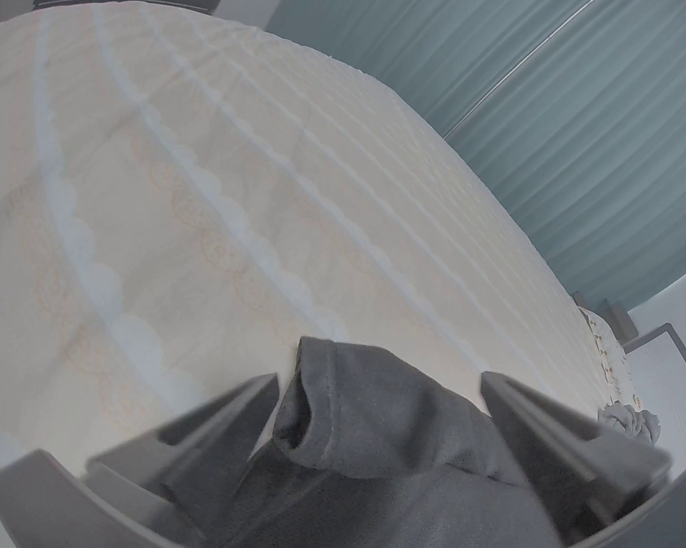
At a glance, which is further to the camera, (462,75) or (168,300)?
(462,75)

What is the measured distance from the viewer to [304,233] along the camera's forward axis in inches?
6.50

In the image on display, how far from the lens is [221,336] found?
10.6cm

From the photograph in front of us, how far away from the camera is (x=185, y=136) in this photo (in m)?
0.15

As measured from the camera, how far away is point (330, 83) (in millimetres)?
412

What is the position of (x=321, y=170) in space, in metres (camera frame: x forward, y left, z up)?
(0.218, 0.022, 0.096)

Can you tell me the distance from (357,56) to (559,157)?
1335 mm

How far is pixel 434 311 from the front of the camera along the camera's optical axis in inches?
7.79

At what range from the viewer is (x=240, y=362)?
105 mm

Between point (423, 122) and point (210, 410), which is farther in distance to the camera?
point (423, 122)

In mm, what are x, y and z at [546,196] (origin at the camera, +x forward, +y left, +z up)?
(1026, -1109, 420)

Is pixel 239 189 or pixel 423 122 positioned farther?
pixel 423 122

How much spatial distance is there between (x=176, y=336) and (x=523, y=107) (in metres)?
1.54

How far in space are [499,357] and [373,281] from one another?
0.552 ft

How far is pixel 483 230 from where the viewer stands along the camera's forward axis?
45.1 cm

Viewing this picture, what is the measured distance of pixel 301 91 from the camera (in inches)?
11.94

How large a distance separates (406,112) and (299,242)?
839mm

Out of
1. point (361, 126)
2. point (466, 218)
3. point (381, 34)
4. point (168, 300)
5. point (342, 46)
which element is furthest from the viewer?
point (342, 46)

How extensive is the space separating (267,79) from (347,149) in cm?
15.5

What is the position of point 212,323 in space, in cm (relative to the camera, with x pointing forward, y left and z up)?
(10.7, 6.0, -2.3)

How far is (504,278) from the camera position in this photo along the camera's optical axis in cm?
36.4

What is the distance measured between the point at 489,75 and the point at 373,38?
728mm

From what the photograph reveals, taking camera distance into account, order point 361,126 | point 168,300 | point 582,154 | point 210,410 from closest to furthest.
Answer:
point 210,410 → point 168,300 → point 361,126 → point 582,154
